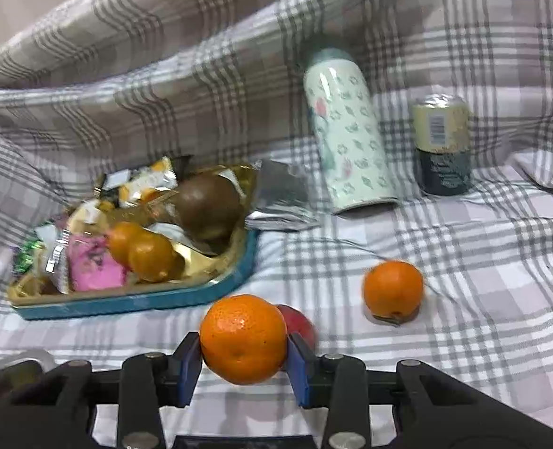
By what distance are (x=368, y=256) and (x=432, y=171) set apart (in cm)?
12.4

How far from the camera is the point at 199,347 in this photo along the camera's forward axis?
12.5 centimetres

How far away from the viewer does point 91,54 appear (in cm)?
38.1

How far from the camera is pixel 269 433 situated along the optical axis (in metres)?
0.178

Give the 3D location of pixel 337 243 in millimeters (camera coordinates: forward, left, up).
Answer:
(278, -49, -15)

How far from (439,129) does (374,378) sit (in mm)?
273

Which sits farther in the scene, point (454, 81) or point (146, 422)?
point (454, 81)

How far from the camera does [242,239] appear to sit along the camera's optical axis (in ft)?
0.965

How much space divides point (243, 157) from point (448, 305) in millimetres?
302

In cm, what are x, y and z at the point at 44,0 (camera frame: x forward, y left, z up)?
(33.4, 30.8, 32.2)

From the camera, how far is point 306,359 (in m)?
0.103

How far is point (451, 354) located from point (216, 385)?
153 mm

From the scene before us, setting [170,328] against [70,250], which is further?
[70,250]

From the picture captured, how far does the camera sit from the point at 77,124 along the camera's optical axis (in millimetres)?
403

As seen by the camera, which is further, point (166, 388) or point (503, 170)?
point (503, 170)

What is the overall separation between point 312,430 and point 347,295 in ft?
0.341

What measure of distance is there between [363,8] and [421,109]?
0.422 ft

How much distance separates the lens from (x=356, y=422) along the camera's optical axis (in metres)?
0.061

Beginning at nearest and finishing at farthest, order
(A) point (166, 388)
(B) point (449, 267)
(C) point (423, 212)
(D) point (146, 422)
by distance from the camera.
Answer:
(D) point (146, 422)
(A) point (166, 388)
(B) point (449, 267)
(C) point (423, 212)

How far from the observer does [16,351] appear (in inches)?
11.00

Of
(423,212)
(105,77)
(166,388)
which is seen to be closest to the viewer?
(166,388)

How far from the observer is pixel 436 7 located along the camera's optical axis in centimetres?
27.5

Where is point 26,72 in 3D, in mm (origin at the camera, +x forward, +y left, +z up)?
(374, 346, 227)
